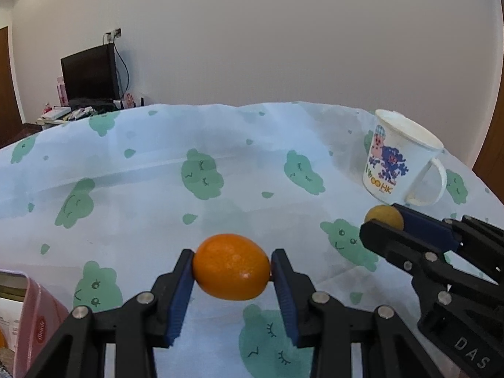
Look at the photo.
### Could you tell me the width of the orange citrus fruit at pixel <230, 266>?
3.8 cm

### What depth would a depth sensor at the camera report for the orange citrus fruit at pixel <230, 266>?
10.0 cm

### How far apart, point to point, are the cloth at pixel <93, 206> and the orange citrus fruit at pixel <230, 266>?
17.9 cm

